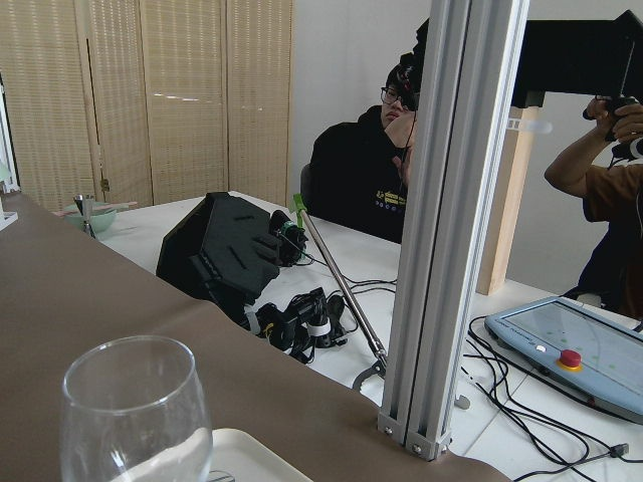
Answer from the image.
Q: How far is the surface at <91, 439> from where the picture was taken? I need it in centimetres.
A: roughly 22 centimetres
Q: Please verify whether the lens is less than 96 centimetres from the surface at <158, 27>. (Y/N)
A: N
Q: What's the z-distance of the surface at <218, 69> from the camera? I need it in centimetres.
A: roughly 220 centimetres
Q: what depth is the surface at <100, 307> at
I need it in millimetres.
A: roughly 675 millimetres
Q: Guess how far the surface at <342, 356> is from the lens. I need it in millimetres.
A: roughly 769 millimetres
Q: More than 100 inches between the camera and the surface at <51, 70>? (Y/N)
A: N
